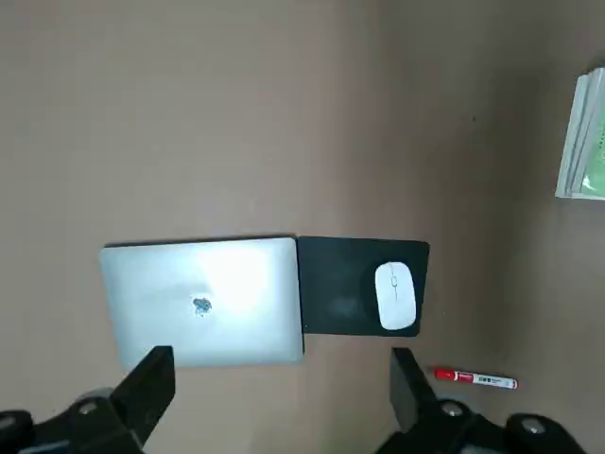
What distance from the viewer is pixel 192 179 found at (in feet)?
1.803

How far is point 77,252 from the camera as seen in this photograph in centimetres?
57.4

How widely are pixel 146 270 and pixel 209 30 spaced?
0.362m

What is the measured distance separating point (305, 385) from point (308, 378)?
0.014 meters

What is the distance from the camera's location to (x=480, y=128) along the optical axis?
534 millimetres

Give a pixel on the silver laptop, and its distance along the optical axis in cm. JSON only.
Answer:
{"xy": [204, 298], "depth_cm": 57.7}

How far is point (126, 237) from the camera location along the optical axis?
0.569 m

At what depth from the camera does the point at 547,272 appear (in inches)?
22.92

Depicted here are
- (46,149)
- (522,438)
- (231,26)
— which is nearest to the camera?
(522,438)

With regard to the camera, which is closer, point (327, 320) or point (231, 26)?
point (231, 26)

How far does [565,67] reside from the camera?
0.516 meters

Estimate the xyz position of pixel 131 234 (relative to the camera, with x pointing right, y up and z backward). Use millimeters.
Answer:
(-268, -3, -567)

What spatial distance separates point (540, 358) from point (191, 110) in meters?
0.690

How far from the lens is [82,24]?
0.503 meters

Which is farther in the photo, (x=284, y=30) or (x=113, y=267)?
(x=113, y=267)

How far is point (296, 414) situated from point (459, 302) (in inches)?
13.36

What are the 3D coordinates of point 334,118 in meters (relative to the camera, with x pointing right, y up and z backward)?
(0.043, 0.165, -0.531)

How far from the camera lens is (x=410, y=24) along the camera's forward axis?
0.504 m
